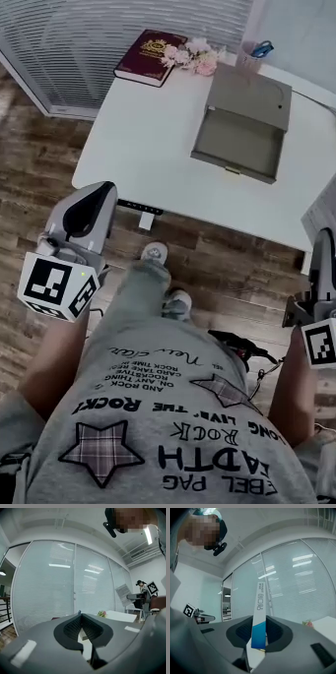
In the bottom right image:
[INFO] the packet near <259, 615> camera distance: 9.6 centimeters
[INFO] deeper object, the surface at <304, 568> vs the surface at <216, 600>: The surface at <216, 600>
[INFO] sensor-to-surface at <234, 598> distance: 127.8 centimeters
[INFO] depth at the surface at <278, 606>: 63.0 centimeters
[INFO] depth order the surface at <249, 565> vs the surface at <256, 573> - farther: The surface at <249, 565>
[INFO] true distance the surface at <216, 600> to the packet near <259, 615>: 222.7 centimeters
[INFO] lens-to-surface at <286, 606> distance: 56.9 centimeters
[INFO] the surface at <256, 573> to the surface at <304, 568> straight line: 89.7 centimeters
